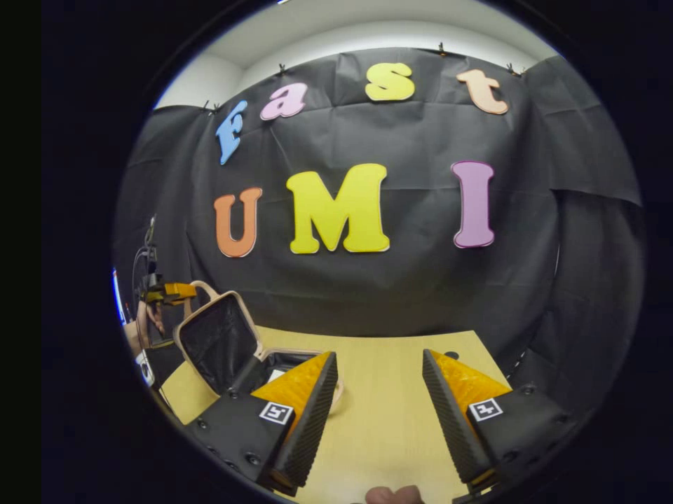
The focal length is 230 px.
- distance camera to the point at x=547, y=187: 57.6 cm.
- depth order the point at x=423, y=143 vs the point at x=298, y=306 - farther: The point at x=298, y=306.
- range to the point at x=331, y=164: 78.2 cm.
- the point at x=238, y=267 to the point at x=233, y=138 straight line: 69.9 cm.
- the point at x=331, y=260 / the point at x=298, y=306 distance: 27.2 cm.
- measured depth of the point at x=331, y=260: 83.7 cm.
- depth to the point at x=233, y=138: 90.9 cm.
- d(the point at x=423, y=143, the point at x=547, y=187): 52.8 cm.
